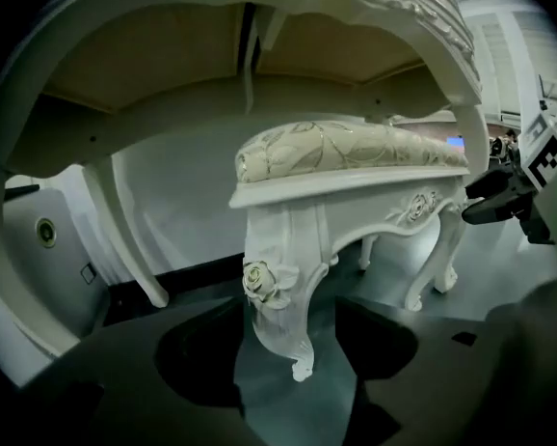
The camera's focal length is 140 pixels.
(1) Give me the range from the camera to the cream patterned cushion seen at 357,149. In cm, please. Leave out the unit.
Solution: 7.6
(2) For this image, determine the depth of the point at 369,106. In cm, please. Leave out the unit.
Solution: 35.3
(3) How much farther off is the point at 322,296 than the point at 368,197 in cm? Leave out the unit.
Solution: 33.3
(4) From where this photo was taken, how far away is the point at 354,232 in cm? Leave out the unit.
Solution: 10.2
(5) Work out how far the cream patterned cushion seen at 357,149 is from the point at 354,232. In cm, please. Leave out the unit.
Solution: 5.9
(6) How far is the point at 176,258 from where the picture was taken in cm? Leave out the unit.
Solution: 47.3
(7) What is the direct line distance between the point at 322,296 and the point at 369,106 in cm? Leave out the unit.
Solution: 65.2
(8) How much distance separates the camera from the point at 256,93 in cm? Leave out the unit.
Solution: 30.5
